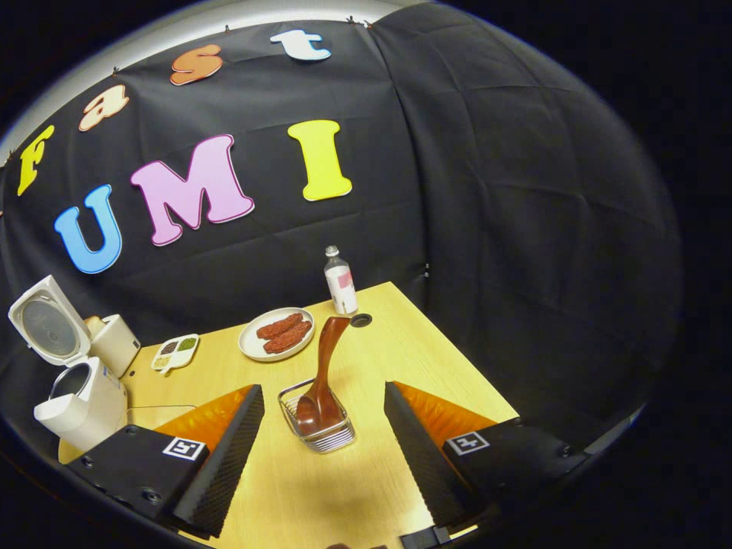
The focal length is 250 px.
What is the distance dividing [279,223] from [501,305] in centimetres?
75.6

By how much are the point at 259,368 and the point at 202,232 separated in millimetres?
486

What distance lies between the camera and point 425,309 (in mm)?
1022

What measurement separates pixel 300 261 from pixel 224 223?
0.279 meters

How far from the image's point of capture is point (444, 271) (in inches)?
34.38

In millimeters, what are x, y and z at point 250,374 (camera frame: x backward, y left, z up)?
(-445, 241, -249)

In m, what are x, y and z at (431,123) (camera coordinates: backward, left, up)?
(-0.655, -0.250, 0.571)

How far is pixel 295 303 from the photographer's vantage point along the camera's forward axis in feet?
2.620

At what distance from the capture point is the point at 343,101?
24.50 inches

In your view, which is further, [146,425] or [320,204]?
[320,204]

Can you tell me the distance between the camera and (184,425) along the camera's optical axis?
0.222ft

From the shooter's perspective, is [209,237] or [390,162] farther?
[390,162]

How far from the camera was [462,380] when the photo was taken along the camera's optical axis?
359mm

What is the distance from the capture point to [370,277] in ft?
2.867

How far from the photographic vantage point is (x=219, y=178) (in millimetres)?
572

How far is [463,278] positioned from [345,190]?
1.698 ft

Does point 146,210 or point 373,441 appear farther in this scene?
point 146,210
